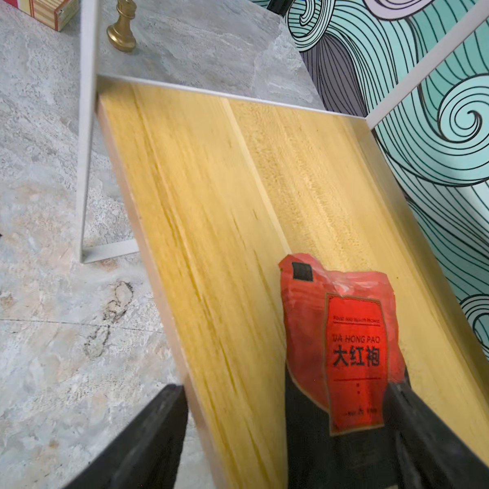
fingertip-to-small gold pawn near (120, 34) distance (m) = 0.376
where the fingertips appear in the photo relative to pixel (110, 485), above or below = above
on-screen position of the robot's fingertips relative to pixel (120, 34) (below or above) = below
